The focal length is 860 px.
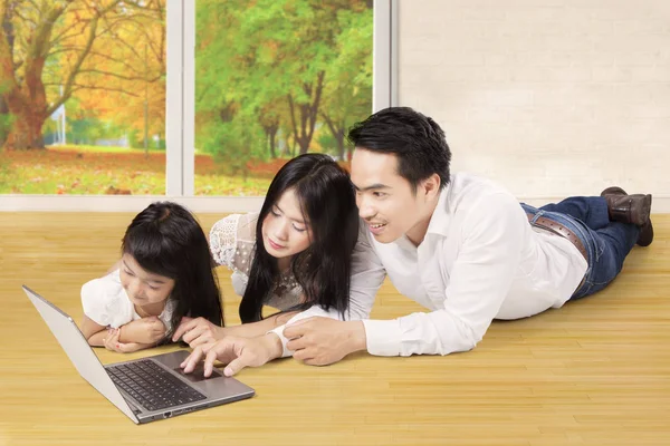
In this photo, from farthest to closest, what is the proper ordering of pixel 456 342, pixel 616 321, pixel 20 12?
pixel 20 12 > pixel 616 321 > pixel 456 342

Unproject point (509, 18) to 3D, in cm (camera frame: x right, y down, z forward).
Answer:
(98, -115, 483)

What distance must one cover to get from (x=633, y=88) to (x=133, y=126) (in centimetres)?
420

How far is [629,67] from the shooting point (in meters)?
4.84

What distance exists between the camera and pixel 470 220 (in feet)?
6.44

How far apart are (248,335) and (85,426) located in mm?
592

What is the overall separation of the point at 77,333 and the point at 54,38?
5.86 m

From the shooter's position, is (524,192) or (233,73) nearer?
(524,192)

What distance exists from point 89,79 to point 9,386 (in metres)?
5.69

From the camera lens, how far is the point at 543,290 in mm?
2348

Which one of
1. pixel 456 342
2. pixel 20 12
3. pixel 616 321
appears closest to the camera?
pixel 456 342

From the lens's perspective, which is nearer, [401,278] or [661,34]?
[401,278]

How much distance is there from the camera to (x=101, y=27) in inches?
272

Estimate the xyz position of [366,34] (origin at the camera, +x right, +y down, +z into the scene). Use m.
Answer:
(0.24, -1.44, 6.56)

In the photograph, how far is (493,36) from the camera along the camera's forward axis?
484 centimetres

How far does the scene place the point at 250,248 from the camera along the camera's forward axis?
2264 mm

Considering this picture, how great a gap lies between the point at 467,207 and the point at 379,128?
0.28 metres

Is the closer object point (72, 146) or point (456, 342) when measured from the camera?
point (456, 342)

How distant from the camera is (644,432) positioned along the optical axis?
1.57 meters

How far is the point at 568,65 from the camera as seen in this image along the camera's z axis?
4.85 m

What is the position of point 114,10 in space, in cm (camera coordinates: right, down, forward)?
(-176, -169, 685)

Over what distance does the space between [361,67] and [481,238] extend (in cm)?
484

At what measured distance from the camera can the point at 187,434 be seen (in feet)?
4.96
